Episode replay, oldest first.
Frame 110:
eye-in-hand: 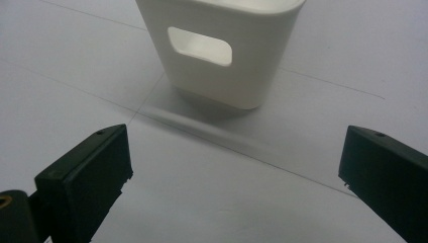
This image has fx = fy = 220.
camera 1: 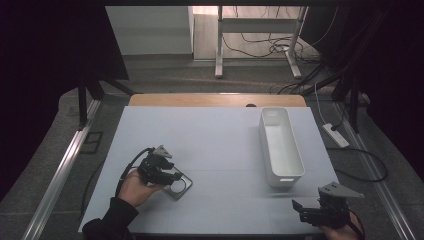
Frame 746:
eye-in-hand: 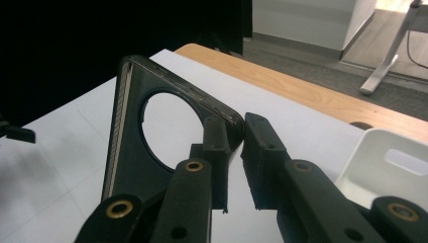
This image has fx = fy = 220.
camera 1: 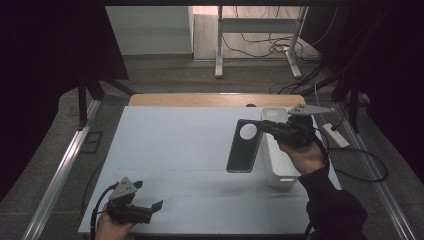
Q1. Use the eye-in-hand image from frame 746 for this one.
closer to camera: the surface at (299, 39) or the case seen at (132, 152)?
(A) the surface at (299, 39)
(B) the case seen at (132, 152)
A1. (B)

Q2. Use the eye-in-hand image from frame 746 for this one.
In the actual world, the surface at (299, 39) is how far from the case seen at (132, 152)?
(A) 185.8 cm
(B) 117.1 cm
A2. (A)

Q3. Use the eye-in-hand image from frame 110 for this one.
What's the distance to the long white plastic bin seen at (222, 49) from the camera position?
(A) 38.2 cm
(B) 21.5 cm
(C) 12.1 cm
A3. (B)

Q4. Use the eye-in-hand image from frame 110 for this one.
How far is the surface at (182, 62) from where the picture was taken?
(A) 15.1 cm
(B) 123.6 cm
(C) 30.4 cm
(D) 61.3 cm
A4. (A)

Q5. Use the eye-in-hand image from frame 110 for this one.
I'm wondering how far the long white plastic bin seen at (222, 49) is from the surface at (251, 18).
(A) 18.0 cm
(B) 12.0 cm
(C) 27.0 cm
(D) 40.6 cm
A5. (B)

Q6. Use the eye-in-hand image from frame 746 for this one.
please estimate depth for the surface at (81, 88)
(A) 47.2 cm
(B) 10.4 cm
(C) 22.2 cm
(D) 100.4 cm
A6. (D)

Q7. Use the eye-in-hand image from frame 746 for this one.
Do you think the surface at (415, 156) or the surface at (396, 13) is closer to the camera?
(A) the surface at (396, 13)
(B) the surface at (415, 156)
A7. (B)

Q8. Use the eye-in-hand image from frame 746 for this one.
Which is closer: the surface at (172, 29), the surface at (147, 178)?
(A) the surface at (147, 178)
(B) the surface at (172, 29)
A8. (A)

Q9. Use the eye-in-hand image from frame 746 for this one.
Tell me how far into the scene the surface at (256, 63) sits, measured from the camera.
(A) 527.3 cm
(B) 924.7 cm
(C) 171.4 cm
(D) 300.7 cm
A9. (C)

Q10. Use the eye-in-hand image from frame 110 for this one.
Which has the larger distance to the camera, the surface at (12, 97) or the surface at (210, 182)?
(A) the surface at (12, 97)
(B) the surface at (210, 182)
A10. (A)

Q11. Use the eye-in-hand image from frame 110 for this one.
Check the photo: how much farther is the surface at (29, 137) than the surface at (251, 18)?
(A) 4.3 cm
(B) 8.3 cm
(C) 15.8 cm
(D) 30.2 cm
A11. (B)

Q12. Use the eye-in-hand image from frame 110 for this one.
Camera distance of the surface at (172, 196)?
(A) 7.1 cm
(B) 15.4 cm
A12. (B)

